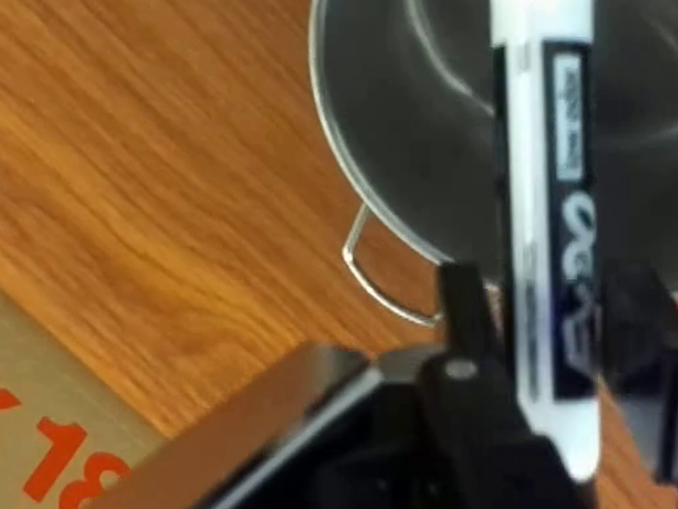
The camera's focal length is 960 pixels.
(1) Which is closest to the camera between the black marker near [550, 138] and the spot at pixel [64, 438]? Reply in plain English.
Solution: Measured from the camera, the closer of the black marker near [550, 138] and the spot at pixel [64, 438] is the black marker near [550, 138].
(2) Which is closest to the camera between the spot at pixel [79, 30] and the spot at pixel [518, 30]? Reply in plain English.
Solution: Measured from the camera, the closer of the spot at pixel [79, 30] and the spot at pixel [518, 30] is the spot at pixel [518, 30].
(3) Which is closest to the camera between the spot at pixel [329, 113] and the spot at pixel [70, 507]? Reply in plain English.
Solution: Measured from the camera, the closer of the spot at pixel [329, 113] and the spot at pixel [70, 507] is the spot at pixel [329, 113].
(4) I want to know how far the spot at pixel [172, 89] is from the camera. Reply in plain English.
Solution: In this image, the depth of the spot at pixel [172, 89] is roughly 26.1 cm.
